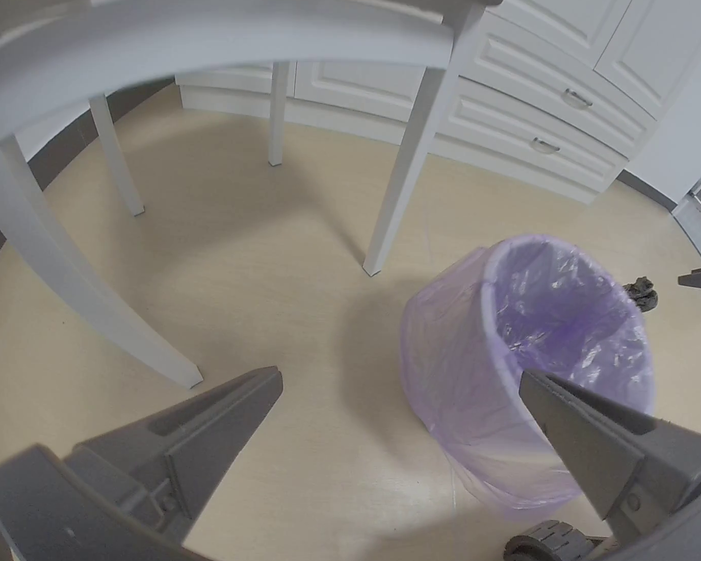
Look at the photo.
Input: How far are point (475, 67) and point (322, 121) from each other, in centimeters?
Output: about 46.4 cm
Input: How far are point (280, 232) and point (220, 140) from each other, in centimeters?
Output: about 38.2 cm
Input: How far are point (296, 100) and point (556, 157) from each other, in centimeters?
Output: about 86.8 cm
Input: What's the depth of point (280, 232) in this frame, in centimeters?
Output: about 49.9 cm
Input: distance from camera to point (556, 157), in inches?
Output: about 25.7 in
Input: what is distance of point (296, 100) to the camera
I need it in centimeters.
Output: about 66.0 cm
